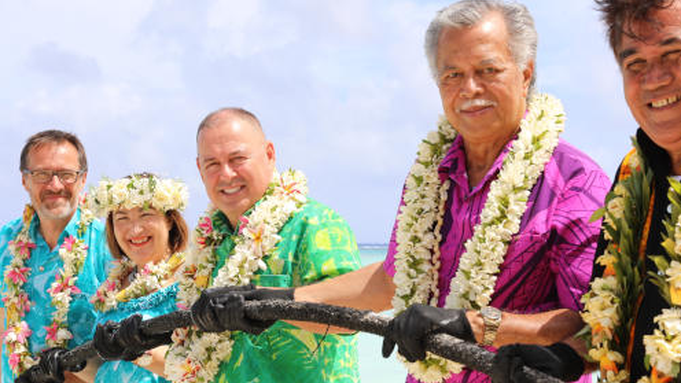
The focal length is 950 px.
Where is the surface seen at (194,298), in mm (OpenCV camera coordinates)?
(-632, 464, 4136)

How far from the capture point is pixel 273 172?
165 inches

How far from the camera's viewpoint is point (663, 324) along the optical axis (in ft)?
6.90

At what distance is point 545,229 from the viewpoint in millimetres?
2854

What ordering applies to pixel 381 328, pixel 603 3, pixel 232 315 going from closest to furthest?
pixel 603 3 → pixel 381 328 → pixel 232 315

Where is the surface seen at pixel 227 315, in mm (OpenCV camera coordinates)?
(-418, 457, 3527)

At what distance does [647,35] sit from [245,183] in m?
2.18

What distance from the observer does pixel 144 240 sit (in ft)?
15.3

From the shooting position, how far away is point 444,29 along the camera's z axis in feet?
10.0

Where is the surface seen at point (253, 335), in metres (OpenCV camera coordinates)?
(-0.35, 0.57, 3.78)

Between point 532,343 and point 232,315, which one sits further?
point 232,315

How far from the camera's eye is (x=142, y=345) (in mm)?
4045

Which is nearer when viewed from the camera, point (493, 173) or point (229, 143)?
point (493, 173)

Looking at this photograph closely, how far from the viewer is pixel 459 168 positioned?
3.21 m

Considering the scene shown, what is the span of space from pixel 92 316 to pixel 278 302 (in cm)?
199

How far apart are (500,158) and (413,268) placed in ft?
1.50

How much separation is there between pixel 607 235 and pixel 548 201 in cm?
40

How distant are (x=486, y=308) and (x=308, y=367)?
1.18 m

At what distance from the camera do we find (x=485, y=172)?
124 inches

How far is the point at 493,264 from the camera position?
2.85 metres

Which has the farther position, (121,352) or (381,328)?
(121,352)

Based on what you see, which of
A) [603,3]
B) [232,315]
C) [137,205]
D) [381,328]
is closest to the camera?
[603,3]

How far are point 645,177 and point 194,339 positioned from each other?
7.18 feet
